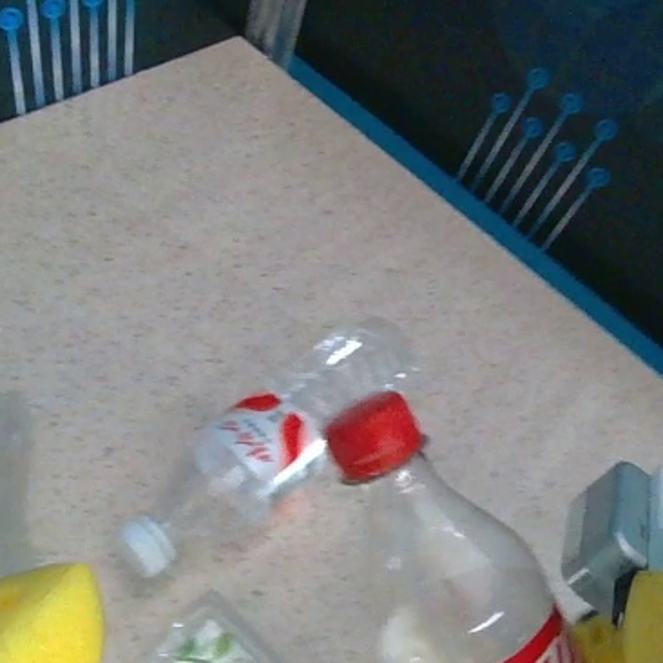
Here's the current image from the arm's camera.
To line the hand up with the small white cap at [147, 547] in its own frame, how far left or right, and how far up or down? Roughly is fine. Go 11 cm to the left and 19 cm down.
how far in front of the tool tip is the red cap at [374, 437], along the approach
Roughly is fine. Approximately 11 cm.
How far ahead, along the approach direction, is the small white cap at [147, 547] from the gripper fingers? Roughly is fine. 22 cm forward.
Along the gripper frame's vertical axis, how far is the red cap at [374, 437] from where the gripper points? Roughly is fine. In the gripper frame, the vertical correction needed to align with the red cap at [374, 437] is 5 cm down.
